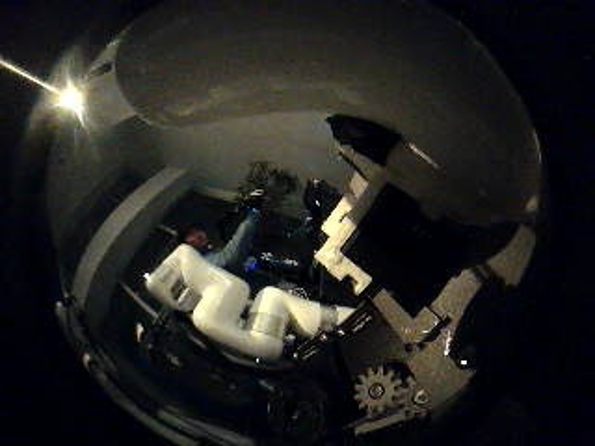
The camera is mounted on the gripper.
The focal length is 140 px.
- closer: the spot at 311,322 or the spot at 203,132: The spot at 311,322
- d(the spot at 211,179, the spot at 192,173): 0.5 m
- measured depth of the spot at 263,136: 1.8 m
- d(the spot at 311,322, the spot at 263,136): 2.1 m
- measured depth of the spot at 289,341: 0.4 m
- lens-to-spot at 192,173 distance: 2.5 m
